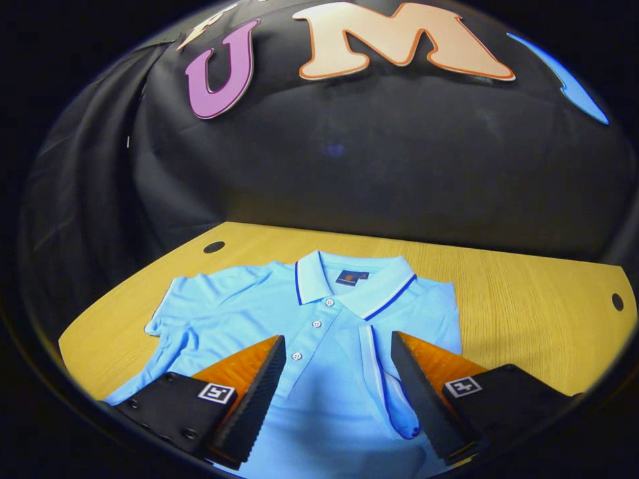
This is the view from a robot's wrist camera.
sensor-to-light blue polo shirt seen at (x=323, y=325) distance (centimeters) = 22
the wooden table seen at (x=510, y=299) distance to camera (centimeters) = 18
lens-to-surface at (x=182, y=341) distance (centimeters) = 20
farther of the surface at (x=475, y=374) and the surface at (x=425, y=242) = surface at (x=425, y=242)
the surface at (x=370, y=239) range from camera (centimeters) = 40
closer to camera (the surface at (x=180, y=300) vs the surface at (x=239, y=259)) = surface at (x=180, y=300)
